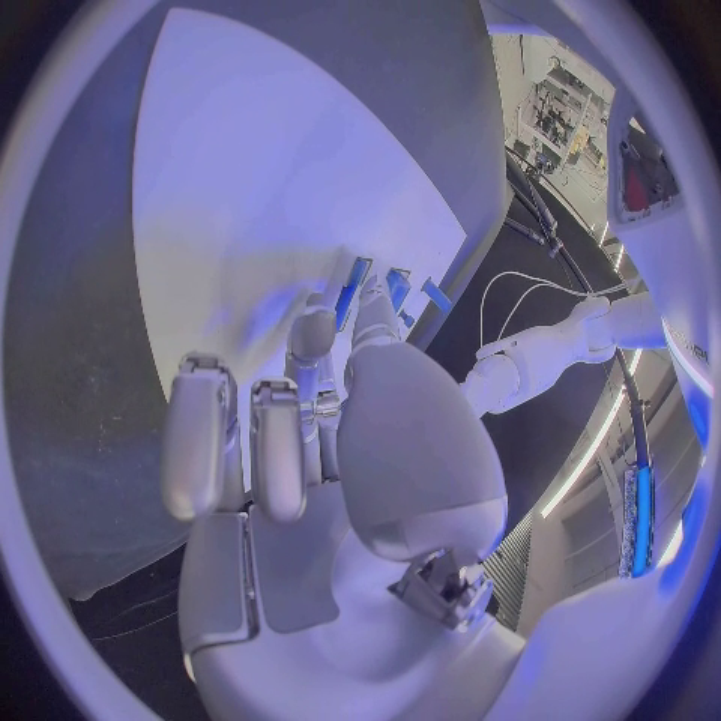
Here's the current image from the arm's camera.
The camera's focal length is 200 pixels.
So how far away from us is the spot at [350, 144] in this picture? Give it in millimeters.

82

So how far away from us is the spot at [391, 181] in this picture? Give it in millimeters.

116

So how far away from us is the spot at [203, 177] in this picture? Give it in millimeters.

50

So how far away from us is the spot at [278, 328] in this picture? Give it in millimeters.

126

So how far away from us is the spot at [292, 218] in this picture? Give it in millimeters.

88

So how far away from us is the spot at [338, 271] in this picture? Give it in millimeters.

134

